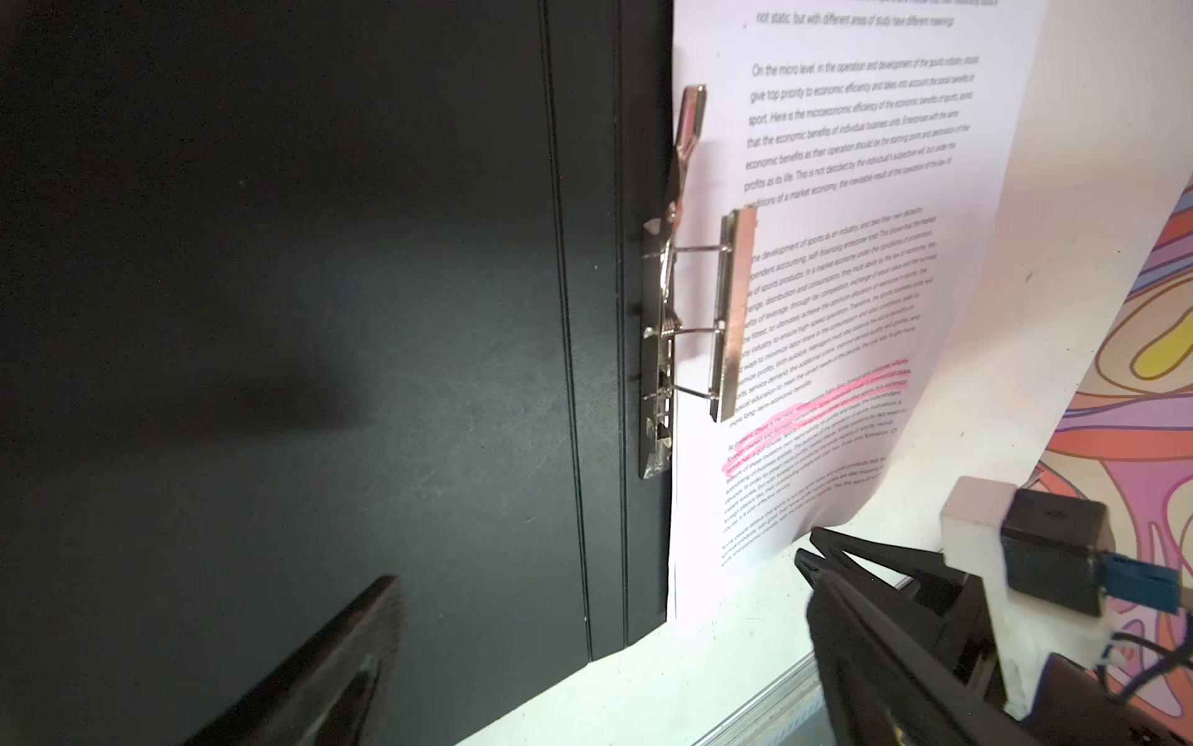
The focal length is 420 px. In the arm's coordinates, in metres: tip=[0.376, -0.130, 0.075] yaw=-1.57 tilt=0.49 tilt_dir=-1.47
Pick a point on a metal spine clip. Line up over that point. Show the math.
Metal spine clip: at (665, 327)
Going straight down, the gripper lands at: (511, 458)
Error right in the image ≈ 0.057 m
Error up in the image ≈ 0.038 m
Image right, in the arm's axes = (cos(yaw), sin(yaw)) = (cos(-1.57), sin(-1.57)) = (0.001, -1.000)
Image up, in the arm's axes = (-sin(yaw), cos(yaw)) = (1.000, 0.001)
Move = error right · image right + error up · image up = 0.057 · (0.001, -1.000) + 0.038 · (1.000, 0.001) = (0.038, -0.057) m
Goal = tip + move = (0.376, -0.130) + (0.038, -0.057) = (0.414, -0.187) m
Length of the move = √(0.038² + (-0.057)²) = 0.069 m
Already lined up (within 0.02 m)? 0.069 ≥ 0.02, so no
